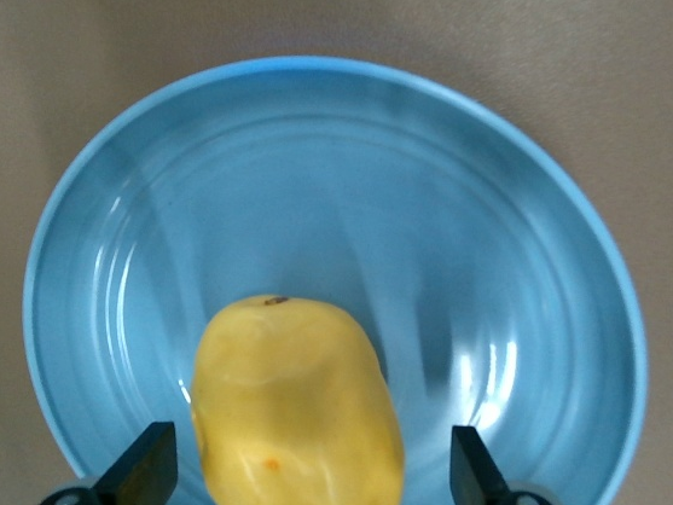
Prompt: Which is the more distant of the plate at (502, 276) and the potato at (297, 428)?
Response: plate

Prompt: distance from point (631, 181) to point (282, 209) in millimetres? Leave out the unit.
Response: 106

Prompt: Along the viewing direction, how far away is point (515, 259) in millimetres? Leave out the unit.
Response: 139

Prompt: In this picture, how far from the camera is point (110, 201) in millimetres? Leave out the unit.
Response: 151

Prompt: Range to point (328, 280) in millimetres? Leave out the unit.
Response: 155

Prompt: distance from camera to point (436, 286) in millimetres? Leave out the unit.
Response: 148

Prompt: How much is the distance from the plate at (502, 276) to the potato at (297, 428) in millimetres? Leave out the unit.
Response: 75

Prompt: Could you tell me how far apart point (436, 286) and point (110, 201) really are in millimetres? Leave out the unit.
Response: 107

